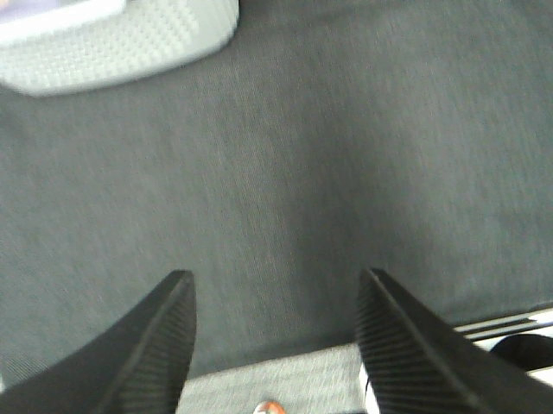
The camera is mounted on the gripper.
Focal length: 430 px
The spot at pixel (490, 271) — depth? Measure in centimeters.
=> Its depth is about 34.7 centimeters.
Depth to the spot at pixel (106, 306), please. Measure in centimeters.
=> Depth: 37.8 centimeters.
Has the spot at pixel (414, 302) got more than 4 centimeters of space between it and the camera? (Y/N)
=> Y
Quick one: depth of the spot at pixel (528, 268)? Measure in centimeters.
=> Close to 34.4 centimeters.
